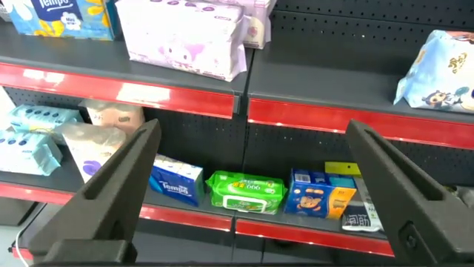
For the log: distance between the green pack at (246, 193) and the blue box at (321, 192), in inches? 7.5 inches.
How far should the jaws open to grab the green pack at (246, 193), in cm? 9.6 centimeters.
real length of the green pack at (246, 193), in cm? 18.1 centimeters.
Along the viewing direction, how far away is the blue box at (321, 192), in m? 0.606 meters.
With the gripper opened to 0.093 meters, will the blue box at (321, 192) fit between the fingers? No.
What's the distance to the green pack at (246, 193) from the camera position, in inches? 23.9 inches.
